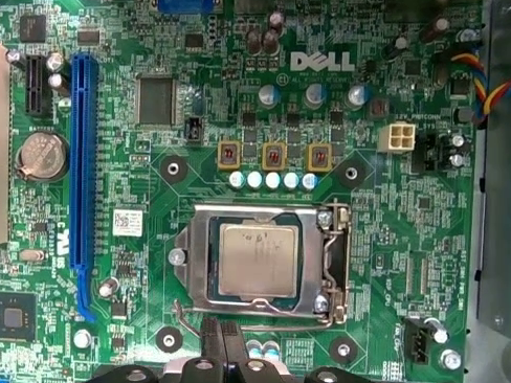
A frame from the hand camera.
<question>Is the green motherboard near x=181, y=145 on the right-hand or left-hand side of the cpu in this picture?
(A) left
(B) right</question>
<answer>(A) left</answer>
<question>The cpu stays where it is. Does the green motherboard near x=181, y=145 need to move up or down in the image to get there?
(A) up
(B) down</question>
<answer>(B) down</answer>
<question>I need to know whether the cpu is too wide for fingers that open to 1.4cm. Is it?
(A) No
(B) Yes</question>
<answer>(B) Yes</answer>
